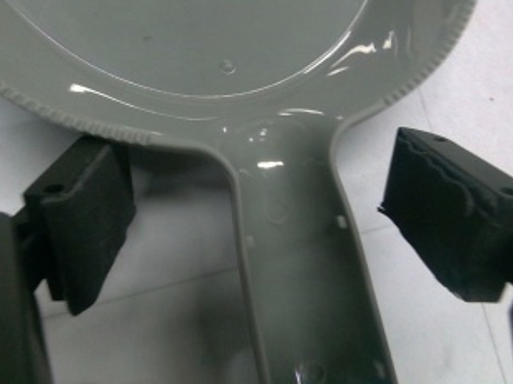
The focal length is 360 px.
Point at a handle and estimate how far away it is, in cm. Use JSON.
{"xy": [316, 329], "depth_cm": 8.0}
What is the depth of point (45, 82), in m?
0.09
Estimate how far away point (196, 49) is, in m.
0.11
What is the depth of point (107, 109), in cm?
9.4
